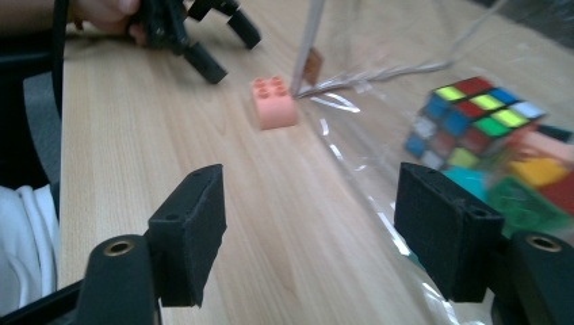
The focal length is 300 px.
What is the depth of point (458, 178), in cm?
19.4
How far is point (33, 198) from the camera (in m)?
0.269
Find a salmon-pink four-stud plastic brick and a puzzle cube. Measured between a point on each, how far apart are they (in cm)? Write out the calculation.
Salmon-pink four-stud plastic brick: at (275, 109), depth ≈ 25.4 cm
Puzzle cube: at (473, 118), depth ≈ 19.4 cm
Difference in the image plane ≈ 13.4 cm
Depth difference = 25.4 - 19.4 = 6.0 cm
Total distance = sqrt(difference in the image plane^2 + depth difference^2) = sqrt(13.4^2 + 6.0^2) = 14.7 cm
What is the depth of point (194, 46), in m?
0.272
